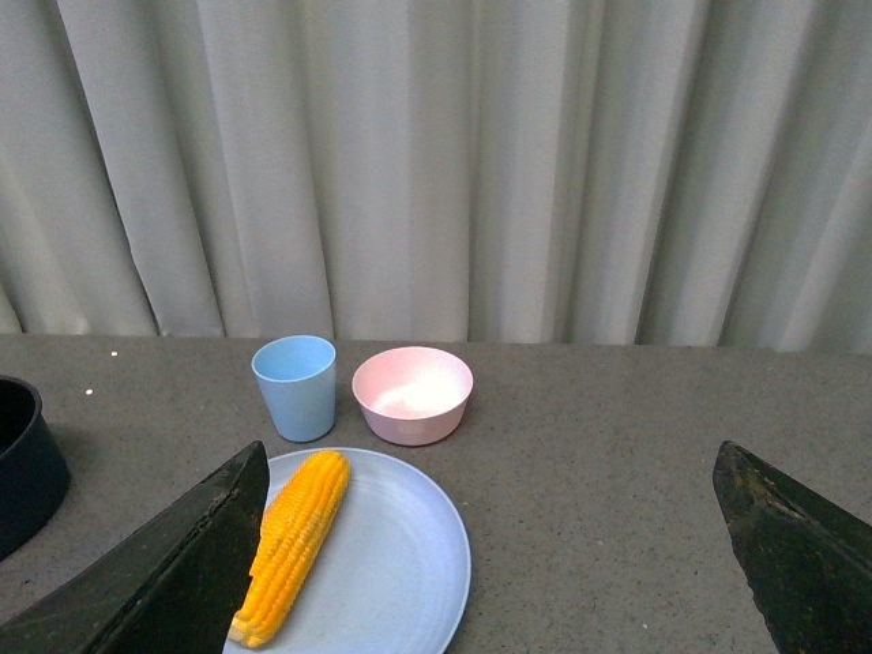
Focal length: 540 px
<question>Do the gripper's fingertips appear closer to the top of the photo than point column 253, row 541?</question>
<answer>Yes.</answer>
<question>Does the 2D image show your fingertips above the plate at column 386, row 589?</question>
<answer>Yes.</answer>
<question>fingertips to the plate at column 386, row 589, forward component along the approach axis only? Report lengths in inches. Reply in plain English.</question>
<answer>Roughly 6.5 inches ahead of the tips.</answer>
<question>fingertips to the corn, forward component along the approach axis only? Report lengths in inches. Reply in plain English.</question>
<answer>Roughly 7.6 inches ahead of the tips.</answer>
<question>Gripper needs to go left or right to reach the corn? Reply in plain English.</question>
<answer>Going by the photo, left.</answer>
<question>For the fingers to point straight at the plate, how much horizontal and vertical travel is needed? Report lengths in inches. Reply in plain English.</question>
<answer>1.8 inches left and 11.1 inches down, then it's aligned.</answer>
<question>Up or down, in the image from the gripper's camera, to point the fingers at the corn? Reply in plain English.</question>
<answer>The gripper should go down.</answer>
